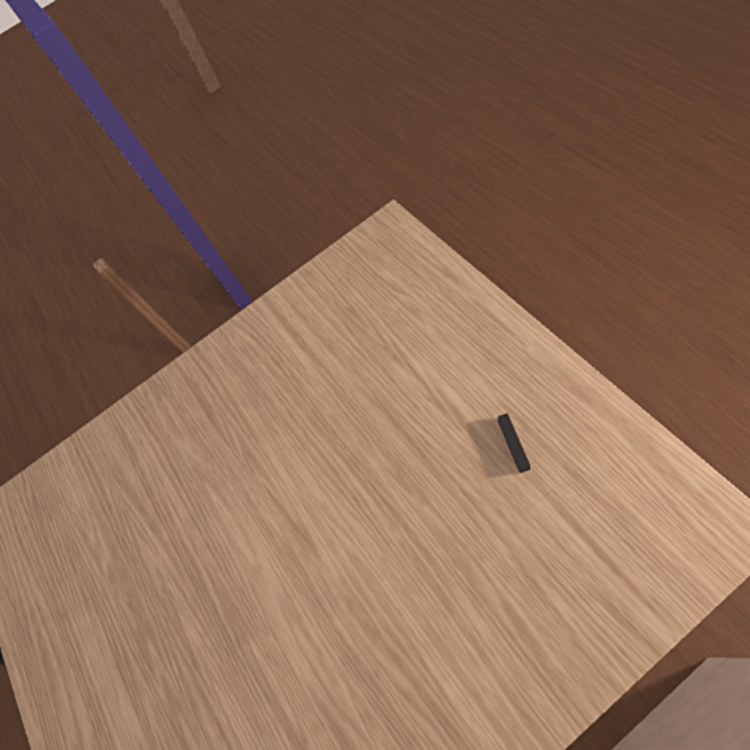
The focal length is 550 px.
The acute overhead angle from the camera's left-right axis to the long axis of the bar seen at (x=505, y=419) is 74 degrees.
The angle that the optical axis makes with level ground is 61 degrees.
